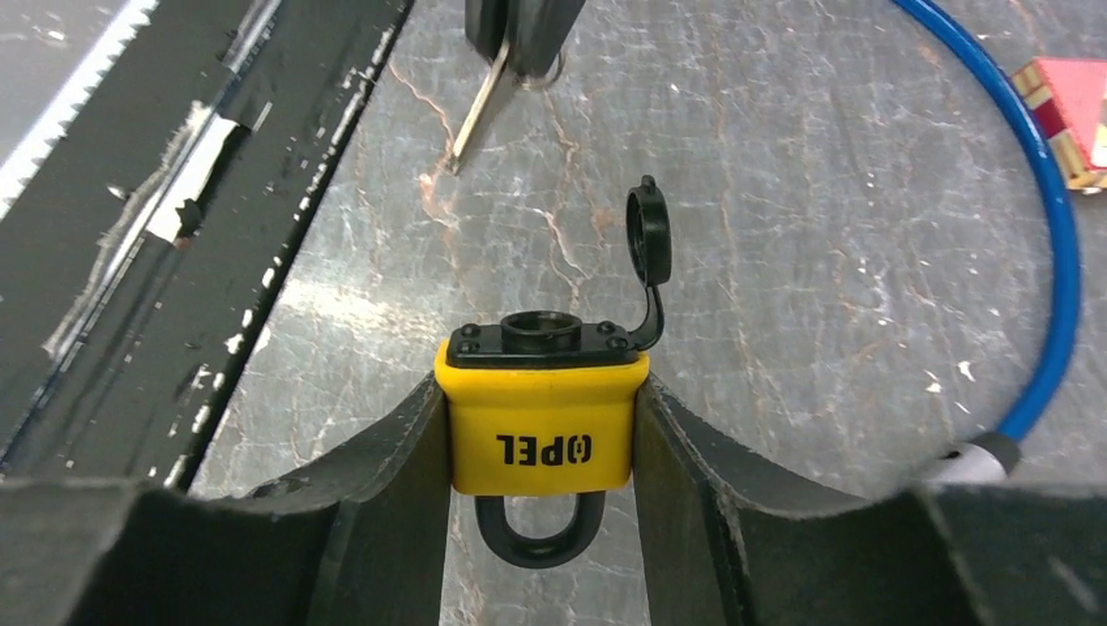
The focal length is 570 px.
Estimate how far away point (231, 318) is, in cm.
24.8
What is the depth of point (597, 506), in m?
0.142
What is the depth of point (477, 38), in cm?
9.2
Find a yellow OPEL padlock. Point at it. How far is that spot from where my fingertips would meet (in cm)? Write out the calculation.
Where the fingertips would meet: pixel (544, 378), depth ≈ 15.0 cm
Yellow OPEL padlock: pixel (539, 374), depth ≈ 12.3 cm
Ahead = object depth - fingertip depth = 12.3 - 15.0 = -2.7 cm
Right of the fingertips ≈ -0.1 cm
Down from the fingertips ≈ -0.4 cm
Distance = sqrt(ahead^2 + right^2 + down^2) = sqrt((-2.7)^2 + (-0.1)^2 + (-0.4)^2) = 2.7 cm
